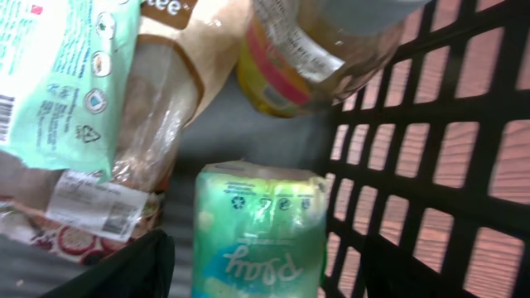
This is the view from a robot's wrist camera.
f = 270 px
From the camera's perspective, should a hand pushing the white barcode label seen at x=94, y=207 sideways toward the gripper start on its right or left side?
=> left
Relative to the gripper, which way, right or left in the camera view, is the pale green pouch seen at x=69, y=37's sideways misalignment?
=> left
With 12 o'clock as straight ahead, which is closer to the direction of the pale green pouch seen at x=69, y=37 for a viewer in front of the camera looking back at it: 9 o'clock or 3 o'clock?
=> 3 o'clock
